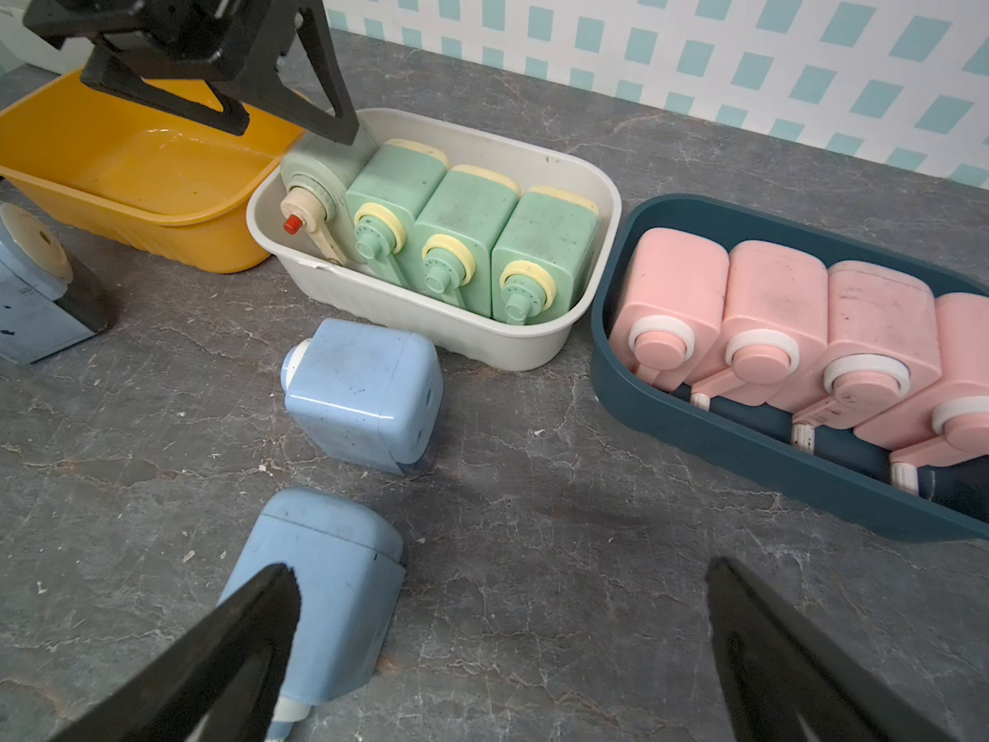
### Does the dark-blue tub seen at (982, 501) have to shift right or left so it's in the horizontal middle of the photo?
left

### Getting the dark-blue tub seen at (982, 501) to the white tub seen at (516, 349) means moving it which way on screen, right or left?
left

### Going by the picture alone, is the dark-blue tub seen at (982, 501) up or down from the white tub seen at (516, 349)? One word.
down

